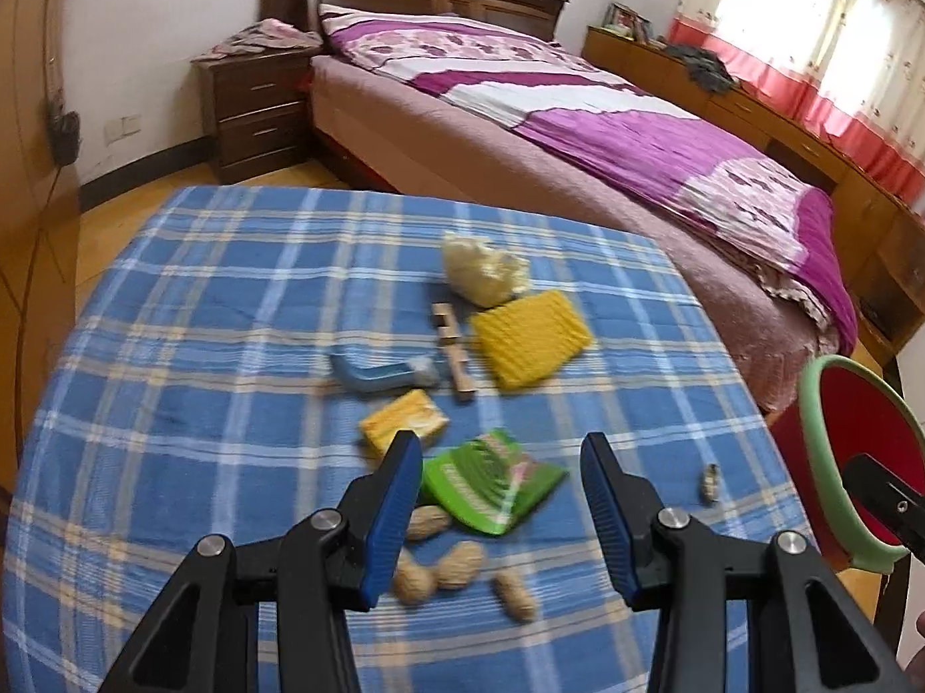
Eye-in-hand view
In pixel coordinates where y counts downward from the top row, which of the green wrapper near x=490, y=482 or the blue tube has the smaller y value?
The blue tube
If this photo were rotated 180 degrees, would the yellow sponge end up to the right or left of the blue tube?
Left
